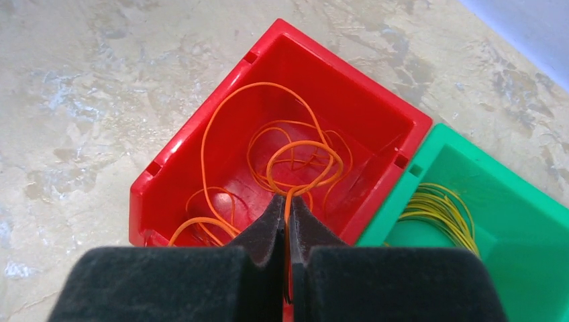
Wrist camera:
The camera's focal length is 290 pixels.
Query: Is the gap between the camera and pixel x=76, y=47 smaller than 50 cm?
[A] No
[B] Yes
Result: B
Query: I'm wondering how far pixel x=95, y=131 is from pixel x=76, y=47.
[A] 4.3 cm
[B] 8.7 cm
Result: B
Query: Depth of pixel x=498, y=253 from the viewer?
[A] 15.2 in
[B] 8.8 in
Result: B
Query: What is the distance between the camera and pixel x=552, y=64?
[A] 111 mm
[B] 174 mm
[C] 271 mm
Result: C
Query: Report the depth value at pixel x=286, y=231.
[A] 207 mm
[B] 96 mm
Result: B
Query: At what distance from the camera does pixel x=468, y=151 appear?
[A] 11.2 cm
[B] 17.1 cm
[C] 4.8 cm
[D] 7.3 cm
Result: B
